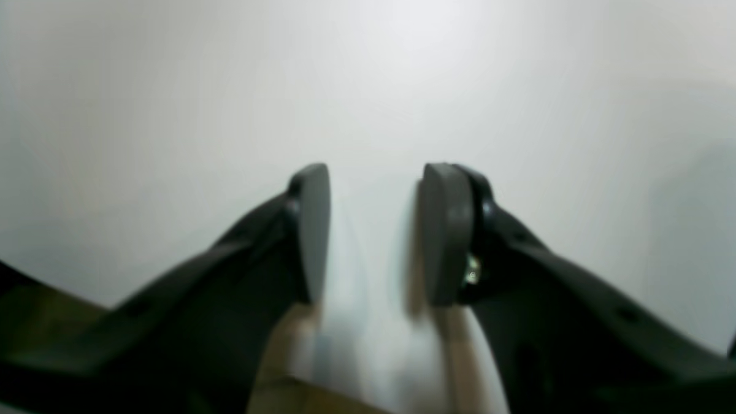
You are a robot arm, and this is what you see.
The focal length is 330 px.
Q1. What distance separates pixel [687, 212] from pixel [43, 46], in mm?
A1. 255 millimetres

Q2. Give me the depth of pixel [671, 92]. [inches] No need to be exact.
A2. 4 inches

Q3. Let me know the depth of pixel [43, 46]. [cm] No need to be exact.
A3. 13 centimetres

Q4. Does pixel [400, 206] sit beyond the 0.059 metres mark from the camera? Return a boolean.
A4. true

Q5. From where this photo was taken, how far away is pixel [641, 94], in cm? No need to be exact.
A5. 11 centimetres

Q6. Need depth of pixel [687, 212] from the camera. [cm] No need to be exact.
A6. 12 centimetres

